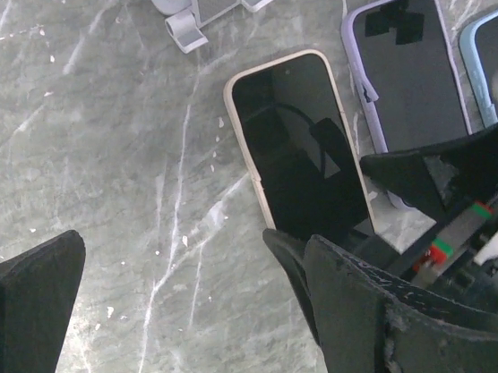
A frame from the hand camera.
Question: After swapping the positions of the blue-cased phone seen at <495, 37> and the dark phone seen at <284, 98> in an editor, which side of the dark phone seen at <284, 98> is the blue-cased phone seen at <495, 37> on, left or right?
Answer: Left

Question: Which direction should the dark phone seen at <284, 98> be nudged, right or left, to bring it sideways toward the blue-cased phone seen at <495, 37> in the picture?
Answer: Right

